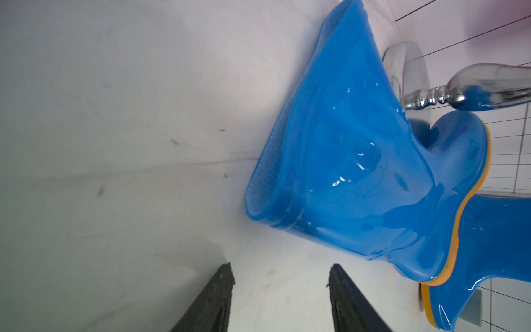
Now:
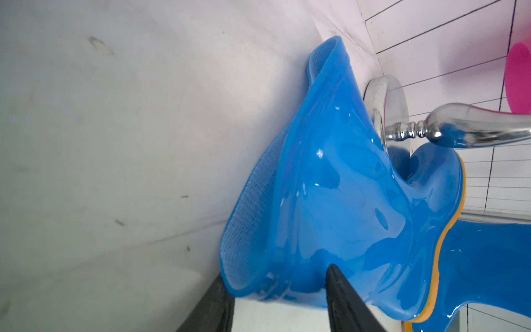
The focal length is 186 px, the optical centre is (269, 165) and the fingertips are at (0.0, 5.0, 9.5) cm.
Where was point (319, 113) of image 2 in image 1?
[333, 67]
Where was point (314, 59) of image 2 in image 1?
[331, 17]
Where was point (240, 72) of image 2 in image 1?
[265, 26]
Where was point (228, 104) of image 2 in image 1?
[255, 54]
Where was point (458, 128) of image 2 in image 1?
[483, 89]
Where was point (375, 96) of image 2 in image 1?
[394, 62]
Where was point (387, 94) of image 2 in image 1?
[406, 63]
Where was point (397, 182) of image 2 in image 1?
[415, 146]
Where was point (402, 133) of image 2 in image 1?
[422, 101]
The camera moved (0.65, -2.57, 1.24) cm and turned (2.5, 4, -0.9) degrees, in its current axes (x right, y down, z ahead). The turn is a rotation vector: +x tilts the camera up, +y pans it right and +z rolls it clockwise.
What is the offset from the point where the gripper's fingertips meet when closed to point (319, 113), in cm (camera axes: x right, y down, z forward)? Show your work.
Same point in image 1: (333, 67)
Lens distortion: small, but non-square pixels can throw off triangulation
Depth ≈ 11.6 cm
Right of the camera ≈ 3.2 cm
Down from the camera ≈ -3.0 cm
From the fingertips = (right, down, depth) − fingertips = (3.2, -3.0, 11.6) − (0.0, 5.0, 9.5) = (3.2, -8.0, 2.1) cm
Between the fingers? no
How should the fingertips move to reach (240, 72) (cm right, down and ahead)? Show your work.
Same point in image 1: (265, 26)
Lens distortion: small, but non-square pixels can throw off triangulation
Depth ≈ 10.0 cm
Right of the camera ≈ -1.5 cm
Down from the camera ≈ -4.7 cm
From the fingertips = (right, down, depth) − fingertips = (-1.5, -4.7, 10.0) − (0.0, 5.0, 9.5) = (-1.5, -9.7, 0.5) cm
Between the fingers? no
